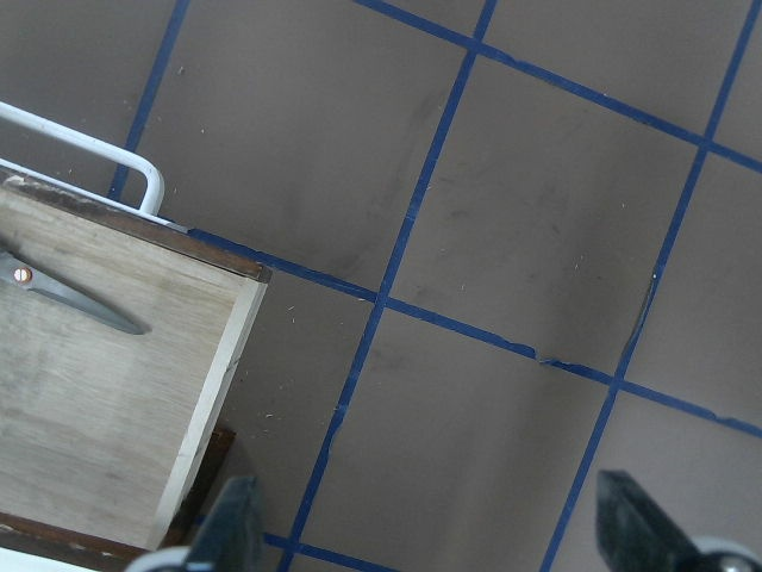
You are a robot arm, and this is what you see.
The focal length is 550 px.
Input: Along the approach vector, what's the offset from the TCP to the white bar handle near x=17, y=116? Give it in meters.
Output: approx. 0.171 m
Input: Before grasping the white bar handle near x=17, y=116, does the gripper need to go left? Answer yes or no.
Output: yes
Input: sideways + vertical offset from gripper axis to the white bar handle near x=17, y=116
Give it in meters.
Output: 0.226 m left and 0.140 m up
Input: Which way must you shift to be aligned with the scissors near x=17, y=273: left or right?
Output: left
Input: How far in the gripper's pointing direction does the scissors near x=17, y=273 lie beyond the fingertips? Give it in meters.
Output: approx. 0.187 m
